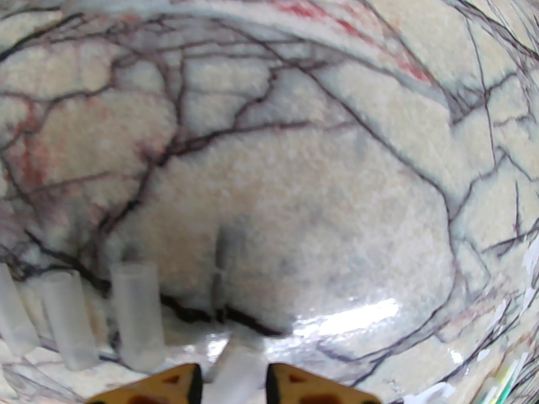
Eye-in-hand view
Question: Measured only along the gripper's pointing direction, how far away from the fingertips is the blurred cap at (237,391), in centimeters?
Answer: 0.6 cm

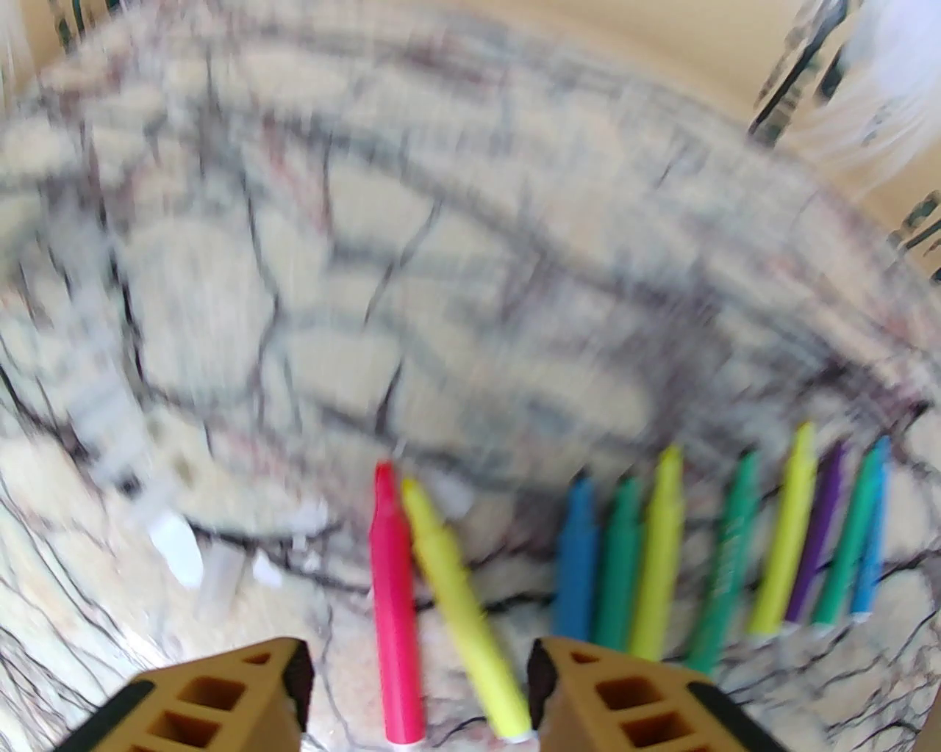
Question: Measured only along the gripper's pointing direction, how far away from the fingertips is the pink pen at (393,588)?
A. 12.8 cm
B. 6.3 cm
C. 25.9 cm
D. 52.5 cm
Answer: B.

